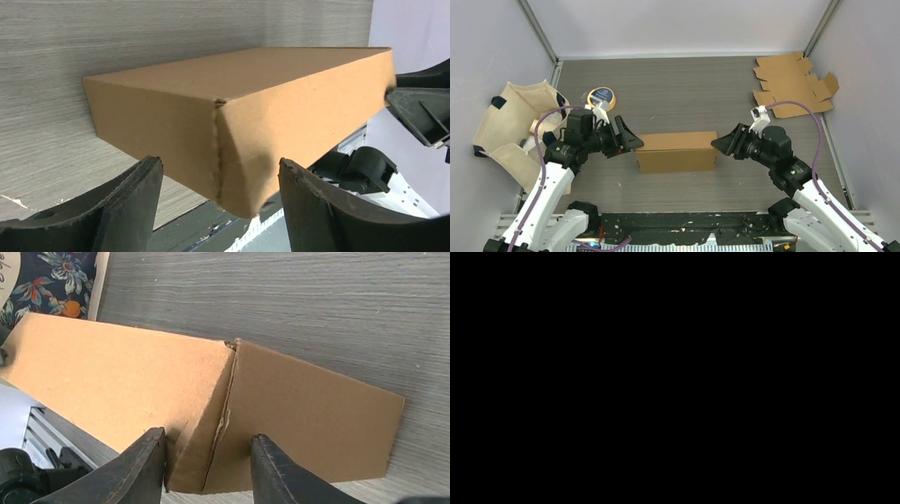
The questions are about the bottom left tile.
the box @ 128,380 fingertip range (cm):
5.1
